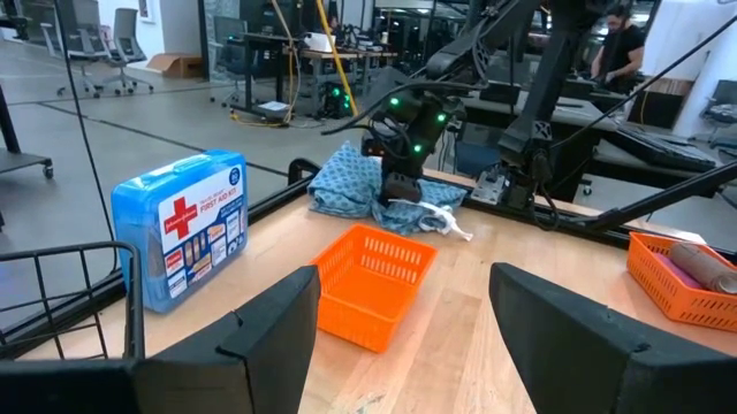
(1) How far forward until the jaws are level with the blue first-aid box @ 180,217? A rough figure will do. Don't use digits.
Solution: nine inches
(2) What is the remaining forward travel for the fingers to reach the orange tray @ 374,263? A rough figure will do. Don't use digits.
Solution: thirteen inches
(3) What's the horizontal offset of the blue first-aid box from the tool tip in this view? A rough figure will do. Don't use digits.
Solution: eight inches left
